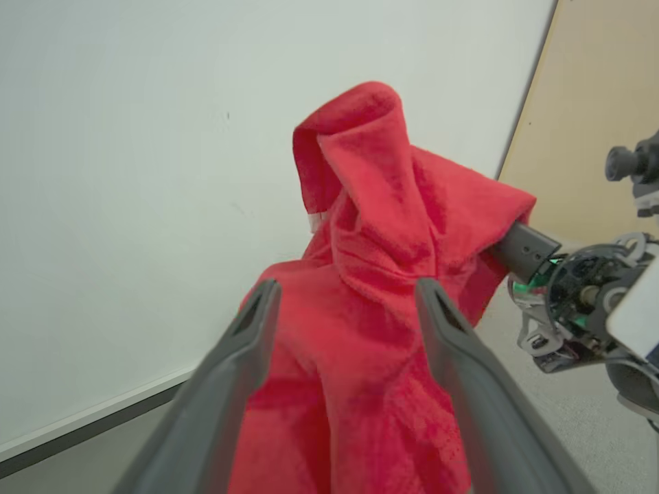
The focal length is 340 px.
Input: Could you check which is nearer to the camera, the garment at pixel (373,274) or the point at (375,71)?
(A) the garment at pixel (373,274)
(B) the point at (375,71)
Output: A
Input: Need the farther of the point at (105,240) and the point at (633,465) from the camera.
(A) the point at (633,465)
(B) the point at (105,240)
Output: B
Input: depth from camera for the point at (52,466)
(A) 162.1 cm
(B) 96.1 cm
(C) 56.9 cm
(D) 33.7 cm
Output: C
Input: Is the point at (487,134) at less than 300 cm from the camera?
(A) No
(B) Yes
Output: B
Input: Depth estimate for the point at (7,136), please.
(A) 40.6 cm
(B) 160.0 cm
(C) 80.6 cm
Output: A
